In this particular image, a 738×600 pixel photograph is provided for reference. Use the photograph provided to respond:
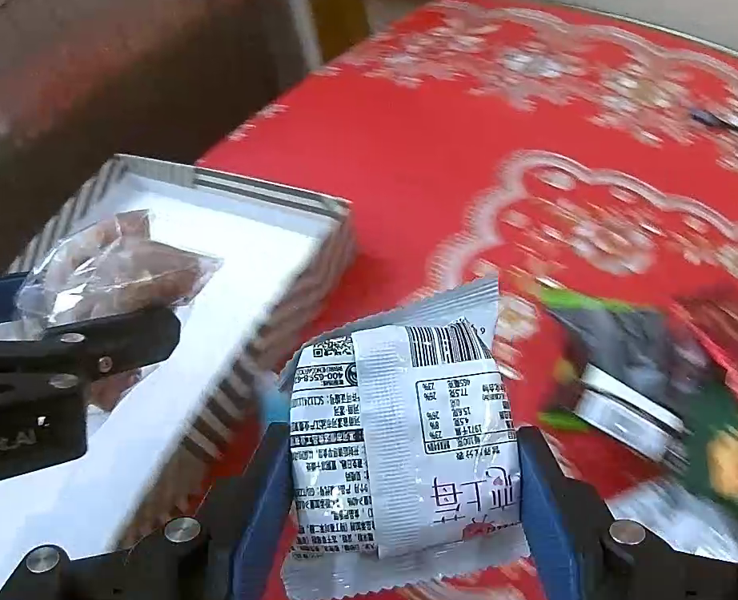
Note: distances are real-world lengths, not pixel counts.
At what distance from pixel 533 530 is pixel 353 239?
7.89 inches

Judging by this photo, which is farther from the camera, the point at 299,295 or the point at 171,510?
the point at 299,295

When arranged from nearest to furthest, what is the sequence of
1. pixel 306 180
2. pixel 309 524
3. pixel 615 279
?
pixel 309 524 → pixel 615 279 → pixel 306 180

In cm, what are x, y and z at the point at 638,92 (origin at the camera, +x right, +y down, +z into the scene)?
(22.5, -18.0, 34.8)

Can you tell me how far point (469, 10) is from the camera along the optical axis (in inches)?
19.31

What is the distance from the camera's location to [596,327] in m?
0.189

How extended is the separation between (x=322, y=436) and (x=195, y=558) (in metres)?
0.045

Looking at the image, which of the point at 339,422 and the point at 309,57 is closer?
the point at 339,422

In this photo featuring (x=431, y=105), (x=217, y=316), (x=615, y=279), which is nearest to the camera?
(x=615, y=279)

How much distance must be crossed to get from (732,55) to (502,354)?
478 mm

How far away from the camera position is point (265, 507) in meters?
0.088

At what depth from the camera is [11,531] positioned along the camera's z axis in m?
0.192

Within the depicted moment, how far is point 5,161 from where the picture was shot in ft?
1.261

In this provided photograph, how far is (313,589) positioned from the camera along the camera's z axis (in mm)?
102

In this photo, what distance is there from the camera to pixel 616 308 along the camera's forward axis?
0.650 ft

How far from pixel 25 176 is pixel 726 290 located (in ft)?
1.905

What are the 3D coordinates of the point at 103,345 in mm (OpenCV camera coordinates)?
(-77, 12, 128)

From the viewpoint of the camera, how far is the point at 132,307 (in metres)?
0.143

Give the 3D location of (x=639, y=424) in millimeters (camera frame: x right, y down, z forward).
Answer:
(99, 45, 158)

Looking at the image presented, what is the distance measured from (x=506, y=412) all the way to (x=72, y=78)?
20.87 inches

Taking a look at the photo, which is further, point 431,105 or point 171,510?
point 431,105

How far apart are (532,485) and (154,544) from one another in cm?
7.4

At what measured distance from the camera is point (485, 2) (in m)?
0.506
